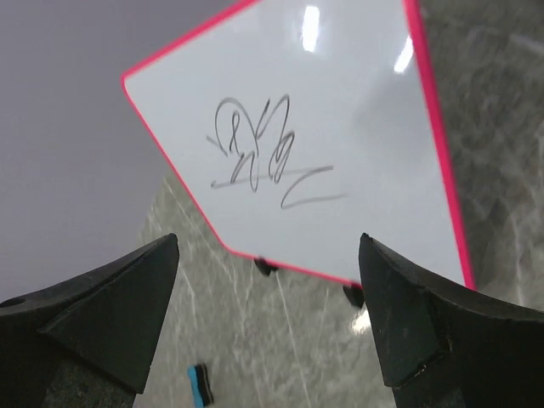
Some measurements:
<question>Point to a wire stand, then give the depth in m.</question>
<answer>Not found.</answer>
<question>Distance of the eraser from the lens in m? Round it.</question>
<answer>~0.60 m.</answer>
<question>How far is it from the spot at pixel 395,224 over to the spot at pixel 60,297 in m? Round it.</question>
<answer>~0.23 m.</answer>
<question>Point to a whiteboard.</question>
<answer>340,127</answer>
